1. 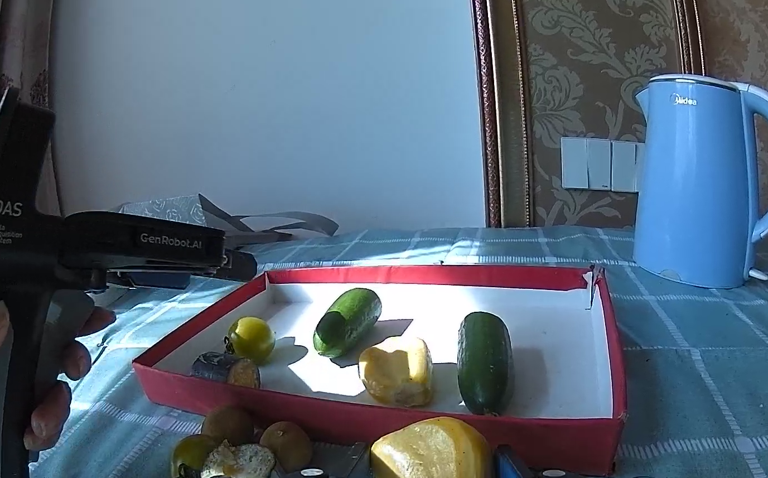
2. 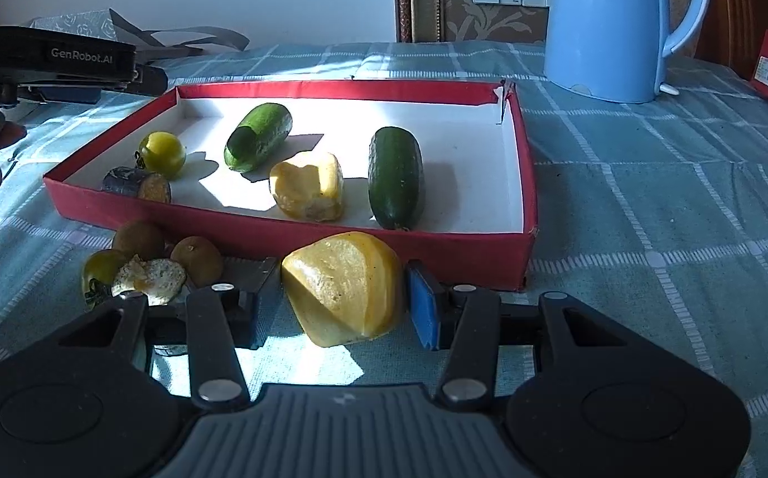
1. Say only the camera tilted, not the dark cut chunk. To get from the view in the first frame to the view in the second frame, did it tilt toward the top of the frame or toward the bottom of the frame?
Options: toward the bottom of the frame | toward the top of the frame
toward the bottom of the frame
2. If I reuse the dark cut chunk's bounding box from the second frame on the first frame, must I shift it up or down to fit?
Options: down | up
down
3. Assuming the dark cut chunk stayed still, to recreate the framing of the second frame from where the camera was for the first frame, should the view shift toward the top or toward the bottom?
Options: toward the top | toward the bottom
toward the bottom
